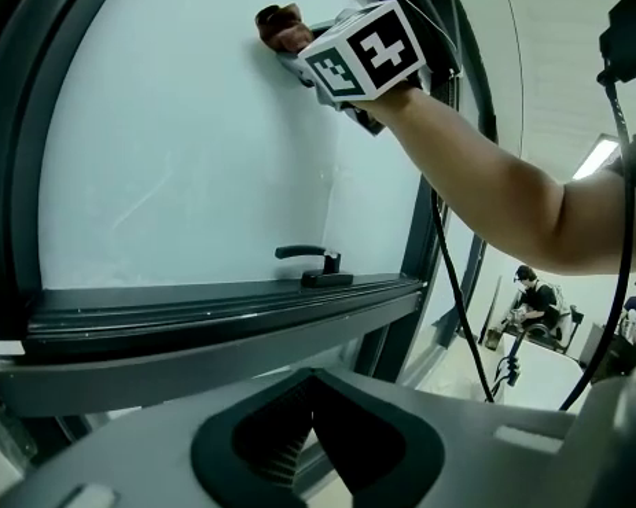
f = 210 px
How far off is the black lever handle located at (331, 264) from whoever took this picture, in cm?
35.2 cm
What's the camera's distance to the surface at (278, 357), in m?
0.275 m
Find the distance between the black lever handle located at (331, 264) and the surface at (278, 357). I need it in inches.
6.8 in
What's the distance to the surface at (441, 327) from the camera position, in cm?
219.1 cm
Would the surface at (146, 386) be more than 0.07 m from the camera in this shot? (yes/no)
yes
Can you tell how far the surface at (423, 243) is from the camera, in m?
0.624 m
